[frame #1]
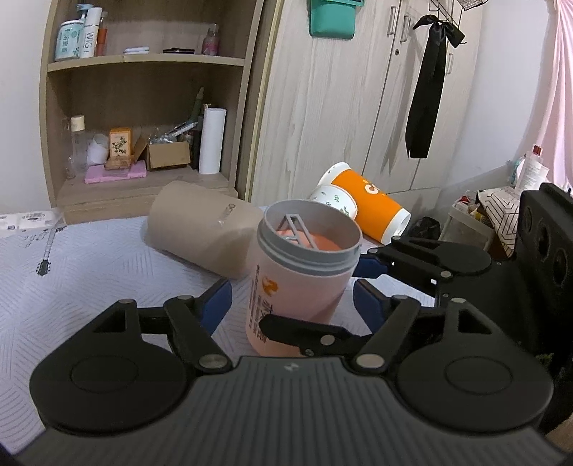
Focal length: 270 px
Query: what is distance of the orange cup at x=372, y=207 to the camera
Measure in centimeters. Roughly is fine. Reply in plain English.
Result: It's 36 centimeters away.
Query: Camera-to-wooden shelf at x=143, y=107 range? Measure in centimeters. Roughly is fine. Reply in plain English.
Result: The wooden shelf at x=143, y=107 sits about 68 centimeters away.
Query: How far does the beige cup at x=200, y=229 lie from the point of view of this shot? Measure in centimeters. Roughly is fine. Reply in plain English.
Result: That's 22 centimeters.
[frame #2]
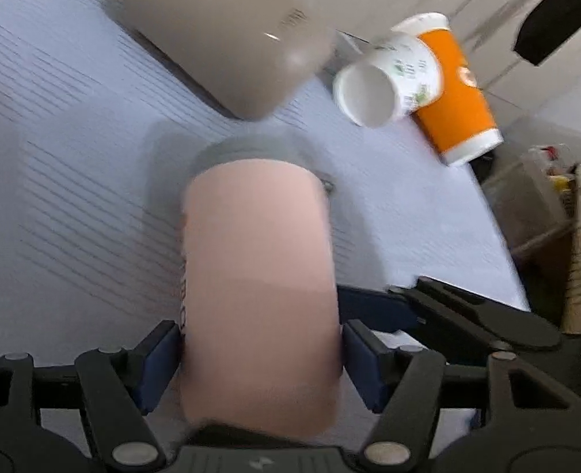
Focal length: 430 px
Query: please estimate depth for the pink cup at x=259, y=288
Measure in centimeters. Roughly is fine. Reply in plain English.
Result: The pink cup at x=259, y=288 sits about 13 centimeters away.
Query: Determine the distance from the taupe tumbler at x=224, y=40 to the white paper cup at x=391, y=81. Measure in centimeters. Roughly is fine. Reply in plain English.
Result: My estimate is 13 centimeters.
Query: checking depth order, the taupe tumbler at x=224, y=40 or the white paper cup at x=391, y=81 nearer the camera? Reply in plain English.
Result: The taupe tumbler is nearer the lens.
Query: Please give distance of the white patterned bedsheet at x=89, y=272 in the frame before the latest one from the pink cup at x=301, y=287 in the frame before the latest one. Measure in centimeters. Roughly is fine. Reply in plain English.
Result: My estimate is 22 centimeters.
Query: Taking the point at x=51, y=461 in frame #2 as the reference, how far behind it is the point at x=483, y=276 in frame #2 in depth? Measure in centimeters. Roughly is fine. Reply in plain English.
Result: Roughly 29 centimeters farther from the camera.
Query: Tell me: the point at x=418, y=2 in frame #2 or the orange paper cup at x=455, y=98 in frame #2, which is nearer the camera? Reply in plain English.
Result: The orange paper cup at x=455, y=98 in frame #2.
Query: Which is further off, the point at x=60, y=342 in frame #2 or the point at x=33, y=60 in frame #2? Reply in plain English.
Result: Probably the point at x=33, y=60 in frame #2.
